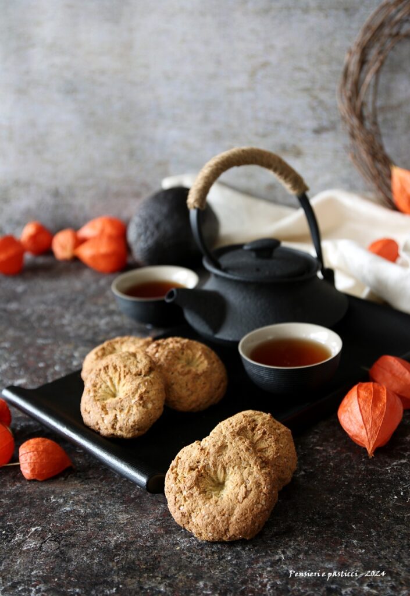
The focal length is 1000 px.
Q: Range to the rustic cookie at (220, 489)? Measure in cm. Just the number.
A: 69.3
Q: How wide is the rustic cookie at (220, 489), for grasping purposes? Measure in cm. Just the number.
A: 7.5
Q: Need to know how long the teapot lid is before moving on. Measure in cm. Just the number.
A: 10.2
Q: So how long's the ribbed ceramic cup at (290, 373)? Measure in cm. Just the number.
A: 7.8
